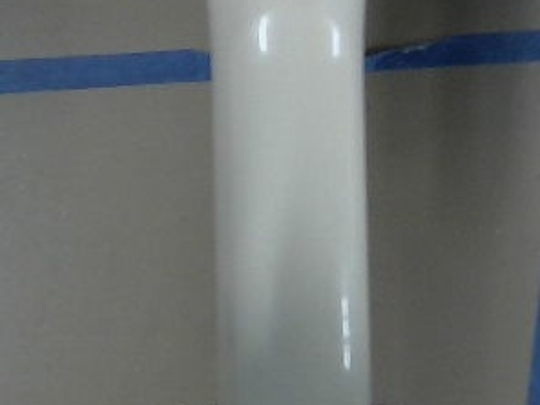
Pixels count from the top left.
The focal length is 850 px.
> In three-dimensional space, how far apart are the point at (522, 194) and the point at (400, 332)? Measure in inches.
2.5 inches.
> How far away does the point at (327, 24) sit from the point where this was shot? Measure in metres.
0.122 metres.
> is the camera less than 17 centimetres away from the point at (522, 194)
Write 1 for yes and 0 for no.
0
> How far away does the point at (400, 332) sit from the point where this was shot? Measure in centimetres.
30.0 centimetres.
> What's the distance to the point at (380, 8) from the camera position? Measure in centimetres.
25.2 centimetres.
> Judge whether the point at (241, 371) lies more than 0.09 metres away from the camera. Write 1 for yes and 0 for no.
1
